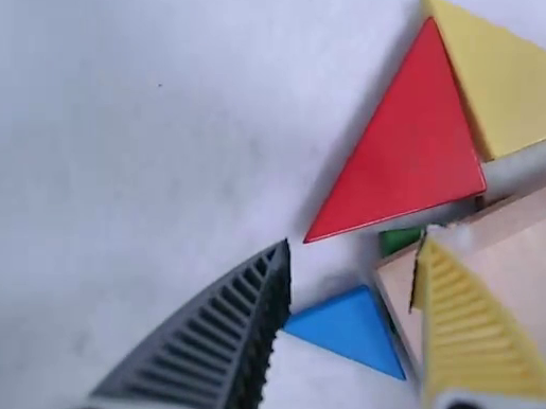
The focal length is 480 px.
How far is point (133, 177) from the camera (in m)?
0.17
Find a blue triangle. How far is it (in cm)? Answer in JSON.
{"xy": [350, 327], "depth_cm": 16.0}
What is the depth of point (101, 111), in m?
0.17
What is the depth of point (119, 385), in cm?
8.0
